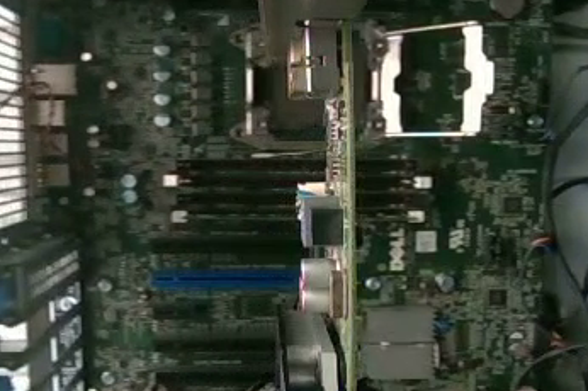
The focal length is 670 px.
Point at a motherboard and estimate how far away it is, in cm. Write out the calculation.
Position in the image: (196, 157)
Edges: (46, 184), (539, 194)
Size in pixels = sqrt((539 - 46)**2 + (194 - 184)**2) = 493 px
Real size ~ 29.8 cm
Depth = focal length * real size / size in pixels = 670 * 29.8 / 493 = 40.5 cm
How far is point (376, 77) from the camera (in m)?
0.397
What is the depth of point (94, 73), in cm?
39.8
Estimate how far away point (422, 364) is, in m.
0.419
